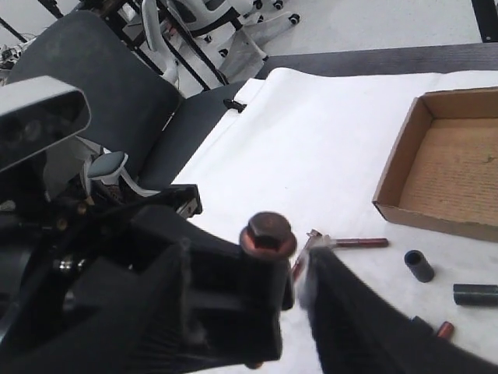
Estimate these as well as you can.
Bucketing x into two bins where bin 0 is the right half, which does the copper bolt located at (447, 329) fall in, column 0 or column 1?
column 0
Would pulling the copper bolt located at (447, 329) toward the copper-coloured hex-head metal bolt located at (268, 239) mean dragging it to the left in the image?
yes
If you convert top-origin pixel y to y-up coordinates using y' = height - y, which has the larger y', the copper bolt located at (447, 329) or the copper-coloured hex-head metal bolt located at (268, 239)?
the copper-coloured hex-head metal bolt
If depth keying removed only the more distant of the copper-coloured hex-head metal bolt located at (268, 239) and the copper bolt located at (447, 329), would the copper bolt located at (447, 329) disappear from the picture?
yes
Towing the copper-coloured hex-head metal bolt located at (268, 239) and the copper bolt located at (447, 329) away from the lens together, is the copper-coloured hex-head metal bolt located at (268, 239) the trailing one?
yes
